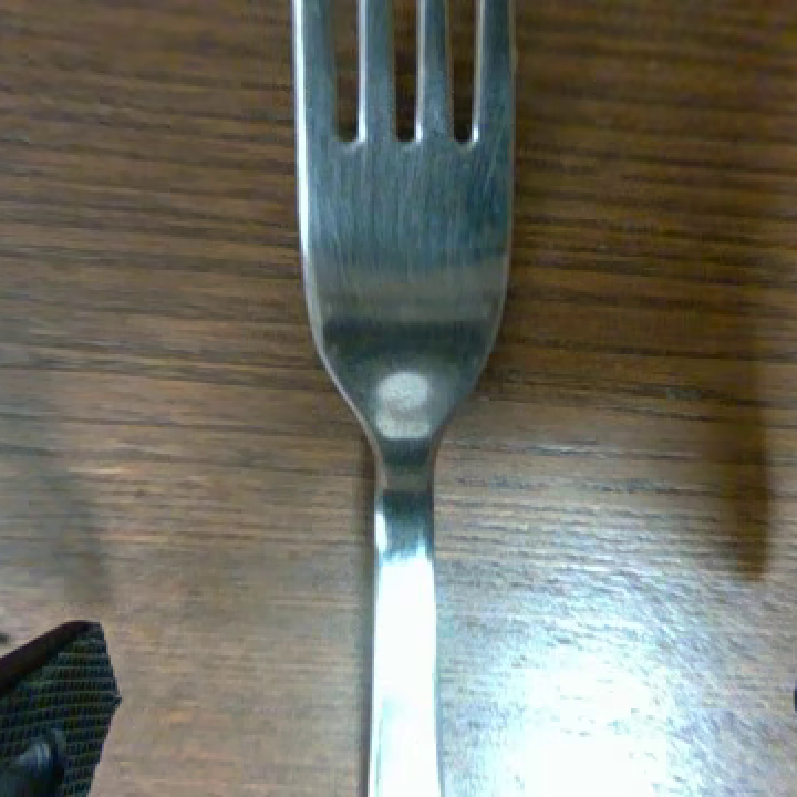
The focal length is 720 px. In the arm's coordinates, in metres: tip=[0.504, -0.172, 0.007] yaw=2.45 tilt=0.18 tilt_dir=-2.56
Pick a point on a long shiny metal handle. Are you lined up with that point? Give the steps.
Long shiny metal handle: at (401, 671)
Spot straight below the gripper: (442, 611)
Gap right in the picture ≈ -0.006 m
Gap up in the picture ≈ -0.010 m
Picture right, in the arm's axes = (cos(yaw), sin(yaw)) = (cos(2.45), sin(2.45)) = (-0.770, 0.638)
Picture up, in the arm's axes = (-sin(yaw), cos(yaw)) = (-0.638, -0.770)
Move = gap right · picture right + gap up · picture up = -0.006 · (-0.770, 0.638) + (-0.010) · (-0.638, -0.770) = (0.011, 0.004) m
Goal = tip + move = (0.504, -0.172) + (0.011, 0.004) = (0.515, -0.168) m
Length of the move = √(0.011² + 0.004²) = 0.012 m
Lined up (within 0.02 m)? 0.012 < 0.02, so yes
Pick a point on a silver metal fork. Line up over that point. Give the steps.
Silver metal fork: at (401, 200)
Spot straight below the gripper: (442, 611)
Gap right in the picture ≈ -0.004 m
Gap up in the picture ≈ 0.059 m
Picture right, in the arm's axes = (cos(yaw), sin(yaw)) = (cos(2.45), sin(2.45)) = (-0.770, 0.638)
Picture up, in the arm's axes = (-sin(yaw), cos(yaw)) = (-0.638, -0.770)
Move = gap right · picture right + gap up · picture up = -0.004 · (-0.770, 0.638) + 0.059 · (-0.638, -0.770) = (-0.035, -0.048) m
Goal = tip + move = (0.504, -0.172) + (-0.035, -0.048) = (0.469, -0.220) m
Length of the move = √((-0.035)² + (-0.048)²) = 0.059 m
Lined up before the move (within 0.02 m)? 0.059 ≥ 0.02, so no
